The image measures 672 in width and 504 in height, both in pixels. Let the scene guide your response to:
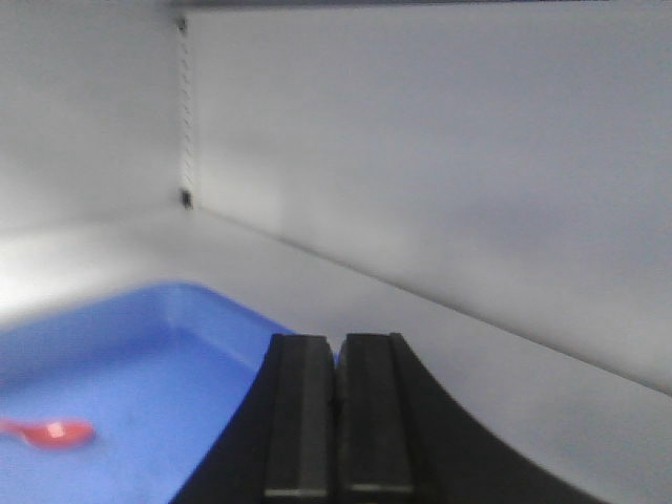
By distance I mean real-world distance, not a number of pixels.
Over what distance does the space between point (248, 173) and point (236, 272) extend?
0.535 feet

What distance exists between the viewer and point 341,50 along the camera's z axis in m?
0.528

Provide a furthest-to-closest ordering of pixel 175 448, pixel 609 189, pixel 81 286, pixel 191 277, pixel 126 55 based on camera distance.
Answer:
pixel 126 55, pixel 191 277, pixel 81 286, pixel 609 189, pixel 175 448

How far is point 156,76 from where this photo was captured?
26.49 inches

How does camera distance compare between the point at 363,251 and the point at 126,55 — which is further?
the point at 126,55

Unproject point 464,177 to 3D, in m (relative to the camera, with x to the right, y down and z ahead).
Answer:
(0.118, -0.050, 0.470)

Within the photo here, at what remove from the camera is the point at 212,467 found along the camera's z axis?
7.1 cm

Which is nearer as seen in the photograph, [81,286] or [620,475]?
[620,475]

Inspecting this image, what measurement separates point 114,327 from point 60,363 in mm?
44

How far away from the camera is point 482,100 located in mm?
444

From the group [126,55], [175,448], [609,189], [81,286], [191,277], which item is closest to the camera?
[175,448]

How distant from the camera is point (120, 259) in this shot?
21.88 inches

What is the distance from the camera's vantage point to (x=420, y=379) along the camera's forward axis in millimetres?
93

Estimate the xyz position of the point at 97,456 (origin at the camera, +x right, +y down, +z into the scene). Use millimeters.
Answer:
(-130, 123, 289)

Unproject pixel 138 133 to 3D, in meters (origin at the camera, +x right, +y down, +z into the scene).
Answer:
(-0.251, -0.129, 0.676)

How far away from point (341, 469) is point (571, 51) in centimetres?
39.9

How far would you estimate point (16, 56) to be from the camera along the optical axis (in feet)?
1.799

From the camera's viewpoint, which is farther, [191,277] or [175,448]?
[191,277]

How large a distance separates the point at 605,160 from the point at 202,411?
336 millimetres

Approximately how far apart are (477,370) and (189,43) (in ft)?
1.751

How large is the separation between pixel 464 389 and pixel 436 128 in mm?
231

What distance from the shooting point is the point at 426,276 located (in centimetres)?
51.8

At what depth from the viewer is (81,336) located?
0.378 metres
